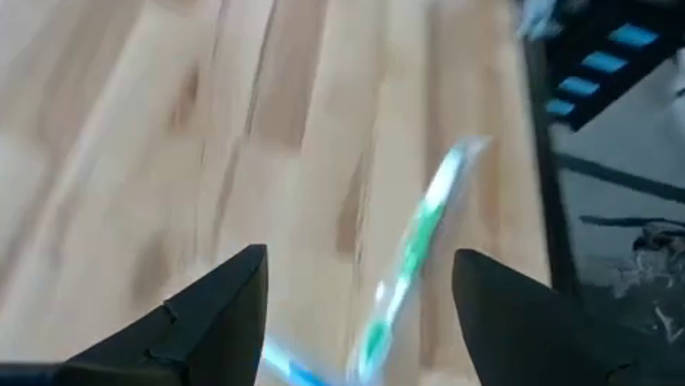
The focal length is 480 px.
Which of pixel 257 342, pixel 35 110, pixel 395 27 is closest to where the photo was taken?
pixel 257 342

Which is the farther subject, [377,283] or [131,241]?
[377,283]

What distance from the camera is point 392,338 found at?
28.1cm

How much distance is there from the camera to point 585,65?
60.5 cm

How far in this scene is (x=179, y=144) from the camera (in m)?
0.295

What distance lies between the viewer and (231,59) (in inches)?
13.40

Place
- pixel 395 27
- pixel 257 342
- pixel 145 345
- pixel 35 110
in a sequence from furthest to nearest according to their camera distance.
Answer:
pixel 395 27 > pixel 35 110 > pixel 257 342 > pixel 145 345

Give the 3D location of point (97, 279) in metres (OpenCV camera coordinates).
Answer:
(-0.130, 0.046, 0.243)

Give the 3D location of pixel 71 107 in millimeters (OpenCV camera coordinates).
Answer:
(-168, -53, 283)

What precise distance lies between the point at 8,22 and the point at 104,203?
14.7 cm

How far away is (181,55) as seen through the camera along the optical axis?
32.8 cm

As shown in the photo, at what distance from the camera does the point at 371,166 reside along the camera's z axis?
0.336 m

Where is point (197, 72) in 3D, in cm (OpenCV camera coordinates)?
(-10.2, -8.4, 32.5)

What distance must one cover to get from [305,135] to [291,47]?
8.1cm

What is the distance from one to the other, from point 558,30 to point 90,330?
0.574 m

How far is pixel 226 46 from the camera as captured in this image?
0.345 metres

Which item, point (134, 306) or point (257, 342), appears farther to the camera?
point (134, 306)

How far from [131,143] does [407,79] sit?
0.717ft

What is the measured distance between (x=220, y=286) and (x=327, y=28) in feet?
1.120

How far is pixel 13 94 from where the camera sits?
0.274 meters

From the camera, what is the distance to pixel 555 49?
593 mm

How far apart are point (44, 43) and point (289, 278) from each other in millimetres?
221

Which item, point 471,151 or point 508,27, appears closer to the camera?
point 471,151
